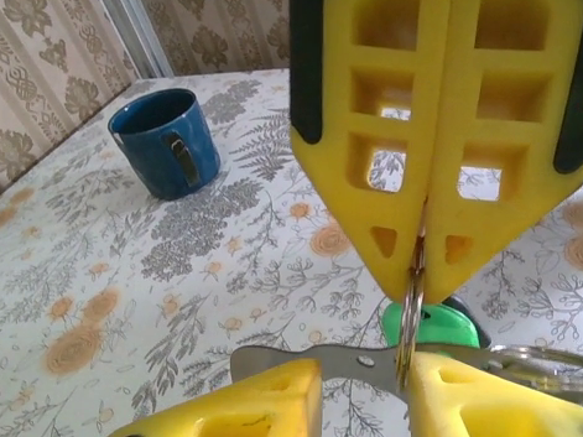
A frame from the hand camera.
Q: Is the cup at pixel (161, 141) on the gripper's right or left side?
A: Left.
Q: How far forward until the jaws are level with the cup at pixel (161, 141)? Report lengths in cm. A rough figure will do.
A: 36 cm.
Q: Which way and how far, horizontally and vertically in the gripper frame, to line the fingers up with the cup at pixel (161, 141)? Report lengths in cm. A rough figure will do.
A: 19 cm to the left / 7 cm down.
